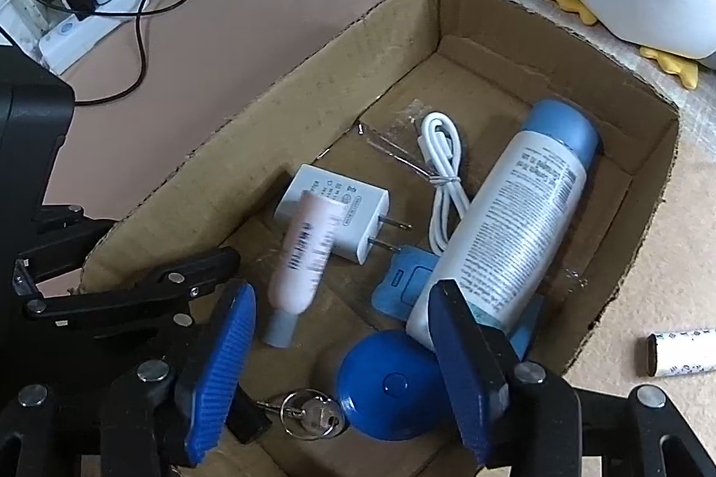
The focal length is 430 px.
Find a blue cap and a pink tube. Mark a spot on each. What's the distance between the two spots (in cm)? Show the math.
Blue cap: pixel (562, 129), depth: about 19.3 cm
Pink tube: pixel (307, 252), depth: about 18.0 cm
Difference across the image: about 13.8 cm
Depth difference = 19.3 - 18.0 = 1.3 cm
Straight-line distance = sqrt(difference across the image^2 + depth difference^2) = sqrt(13.8^2 + 1.3^2) = 13.9 cm
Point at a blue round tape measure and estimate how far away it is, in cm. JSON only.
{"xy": [386, 382], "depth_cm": 16.3}
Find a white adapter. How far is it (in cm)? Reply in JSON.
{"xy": [338, 211], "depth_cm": 18.8}
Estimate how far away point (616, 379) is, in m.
0.162
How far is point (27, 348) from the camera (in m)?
0.096
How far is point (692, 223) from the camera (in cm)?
19.3
